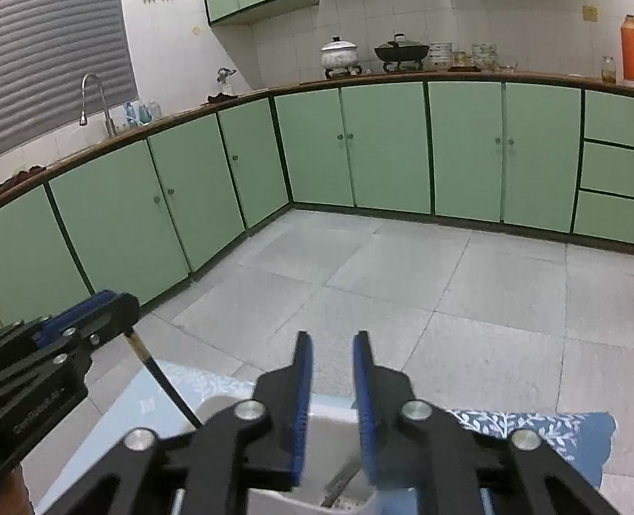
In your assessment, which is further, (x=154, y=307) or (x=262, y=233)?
(x=262, y=233)

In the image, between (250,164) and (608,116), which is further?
(250,164)

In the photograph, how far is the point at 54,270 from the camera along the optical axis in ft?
3.75

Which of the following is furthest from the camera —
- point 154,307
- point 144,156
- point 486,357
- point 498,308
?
point 154,307

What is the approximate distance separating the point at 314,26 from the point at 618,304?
2416mm

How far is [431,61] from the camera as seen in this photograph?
163.1 centimetres

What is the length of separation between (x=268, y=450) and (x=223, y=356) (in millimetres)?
1245

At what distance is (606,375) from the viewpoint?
0.79m

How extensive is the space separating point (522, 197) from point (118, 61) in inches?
90.87

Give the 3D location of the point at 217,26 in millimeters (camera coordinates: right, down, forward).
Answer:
(-737, -1654, 2106)

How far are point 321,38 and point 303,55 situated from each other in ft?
0.66

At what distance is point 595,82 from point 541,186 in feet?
1.86

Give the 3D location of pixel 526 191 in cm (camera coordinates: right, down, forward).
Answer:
(97.3, -31.0, 143.4)

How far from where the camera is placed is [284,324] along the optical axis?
1.33m

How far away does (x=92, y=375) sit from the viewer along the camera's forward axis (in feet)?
3.94

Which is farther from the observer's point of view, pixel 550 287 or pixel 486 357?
pixel 550 287

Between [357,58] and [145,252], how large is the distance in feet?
5.15

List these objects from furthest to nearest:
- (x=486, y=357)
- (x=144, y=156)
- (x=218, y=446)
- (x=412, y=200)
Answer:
(x=412, y=200), (x=144, y=156), (x=486, y=357), (x=218, y=446)

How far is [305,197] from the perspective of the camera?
2.24m

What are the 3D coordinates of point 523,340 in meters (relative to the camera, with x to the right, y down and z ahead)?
(0.682, 0.278, 1.019)

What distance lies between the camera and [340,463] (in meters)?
0.23

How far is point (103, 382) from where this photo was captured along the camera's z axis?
3.826ft

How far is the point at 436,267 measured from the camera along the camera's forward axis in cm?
147.7
